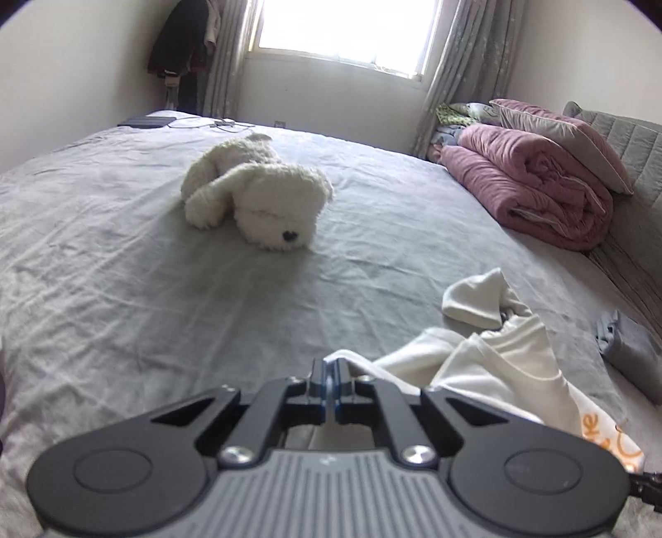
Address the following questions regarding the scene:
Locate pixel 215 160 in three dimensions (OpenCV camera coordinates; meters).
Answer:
(-0.195, -0.228, 0.477)

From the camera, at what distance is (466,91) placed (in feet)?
5.856

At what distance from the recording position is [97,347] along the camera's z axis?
0.220 m

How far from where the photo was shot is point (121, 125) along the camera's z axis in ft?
3.287

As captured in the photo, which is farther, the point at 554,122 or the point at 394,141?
the point at 394,141

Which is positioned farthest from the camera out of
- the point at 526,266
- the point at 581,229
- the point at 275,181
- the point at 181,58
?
the point at 181,58

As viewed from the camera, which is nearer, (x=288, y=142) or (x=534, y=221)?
(x=534, y=221)

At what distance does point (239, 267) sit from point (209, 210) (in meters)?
0.116

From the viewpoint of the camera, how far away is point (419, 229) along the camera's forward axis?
0.587 meters

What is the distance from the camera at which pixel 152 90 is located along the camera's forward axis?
67.57 inches

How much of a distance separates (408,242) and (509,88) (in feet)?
7.656

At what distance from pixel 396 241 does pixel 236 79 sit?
221.5cm

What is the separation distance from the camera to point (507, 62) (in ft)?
5.195

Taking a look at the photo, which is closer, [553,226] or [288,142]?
[553,226]

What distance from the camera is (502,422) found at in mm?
70

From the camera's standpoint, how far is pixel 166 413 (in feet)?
0.242

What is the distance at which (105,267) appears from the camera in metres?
0.304

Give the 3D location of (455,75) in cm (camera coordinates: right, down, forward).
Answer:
(92.4, -156.5, 169.6)

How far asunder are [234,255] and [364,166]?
684 mm

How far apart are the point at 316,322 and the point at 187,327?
0.424ft

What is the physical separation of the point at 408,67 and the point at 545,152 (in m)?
1.860

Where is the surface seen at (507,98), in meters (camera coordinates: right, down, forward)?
(1.418, -1.526, 1.771)

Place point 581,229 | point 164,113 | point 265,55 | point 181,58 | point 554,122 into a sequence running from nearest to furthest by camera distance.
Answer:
point 554,122 < point 581,229 < point 164,113 < point 181,58 < point 265,55
